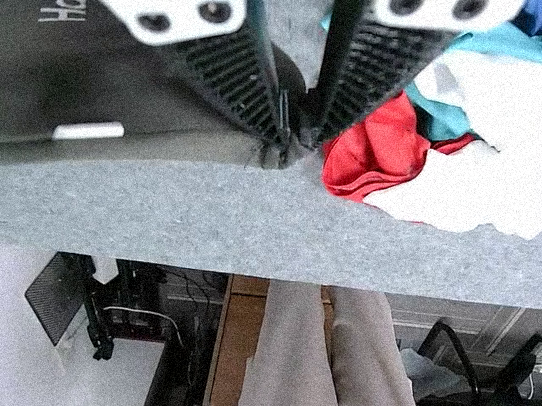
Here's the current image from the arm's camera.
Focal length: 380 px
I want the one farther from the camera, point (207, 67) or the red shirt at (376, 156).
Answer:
The red shirt at (376, 156) sits farther back.
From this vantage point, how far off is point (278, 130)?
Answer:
Roughly 12.0 cm from the viewpoint.
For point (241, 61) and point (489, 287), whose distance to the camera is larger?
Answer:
Point (489, 287), by depth.
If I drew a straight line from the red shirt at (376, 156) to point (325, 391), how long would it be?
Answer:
It comes to 52.9 cm.
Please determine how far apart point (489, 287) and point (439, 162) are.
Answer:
About 31.6 cm apart.
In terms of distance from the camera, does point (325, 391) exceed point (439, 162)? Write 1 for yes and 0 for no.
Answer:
1
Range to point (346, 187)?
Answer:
Somewhere near 40.4 cm.
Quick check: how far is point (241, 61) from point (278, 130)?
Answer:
It comes to 3.4 cm.
